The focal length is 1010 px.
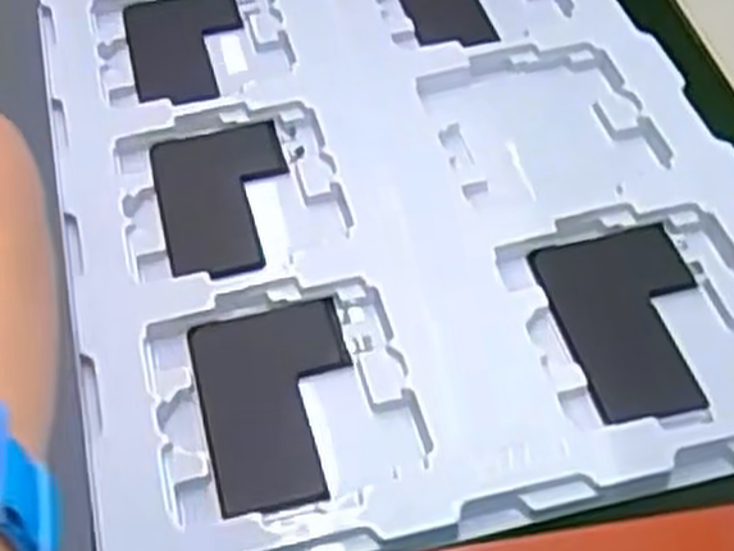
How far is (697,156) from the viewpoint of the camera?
0.437m

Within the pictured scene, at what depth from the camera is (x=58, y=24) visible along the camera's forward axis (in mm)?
484

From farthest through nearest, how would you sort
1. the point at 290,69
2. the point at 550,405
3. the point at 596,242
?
1. the point at 290,69
2. the point at 596,242
3. the point at 550,405

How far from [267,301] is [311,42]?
146 millimetres

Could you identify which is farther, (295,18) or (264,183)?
(295,18)

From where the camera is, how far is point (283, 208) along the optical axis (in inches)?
16.86

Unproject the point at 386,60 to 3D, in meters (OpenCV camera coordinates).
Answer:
(0.009, -0.102, 0.472)

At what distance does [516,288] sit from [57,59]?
0.246m

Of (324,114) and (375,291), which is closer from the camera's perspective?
(375,291)

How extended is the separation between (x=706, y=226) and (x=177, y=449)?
8.85 inches

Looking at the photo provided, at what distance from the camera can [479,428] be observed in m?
0.365

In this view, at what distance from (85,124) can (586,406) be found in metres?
0.243

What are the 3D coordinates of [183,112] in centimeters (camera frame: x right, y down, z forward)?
(-8.3, -7.4, 44.9)

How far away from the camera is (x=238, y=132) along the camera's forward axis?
1.481 ft

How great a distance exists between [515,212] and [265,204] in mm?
104

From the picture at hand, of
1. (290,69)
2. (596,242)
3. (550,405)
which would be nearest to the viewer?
(550,405)

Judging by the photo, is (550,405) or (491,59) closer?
(550,405)

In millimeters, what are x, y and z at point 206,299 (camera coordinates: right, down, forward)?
(-63, 9, 394)

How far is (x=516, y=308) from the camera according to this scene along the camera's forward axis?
0.399 metres

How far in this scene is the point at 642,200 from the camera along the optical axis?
0.427m

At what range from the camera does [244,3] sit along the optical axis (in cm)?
50.1

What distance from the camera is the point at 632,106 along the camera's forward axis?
17.97 inches

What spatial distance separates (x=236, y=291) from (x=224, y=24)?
0.547 ft
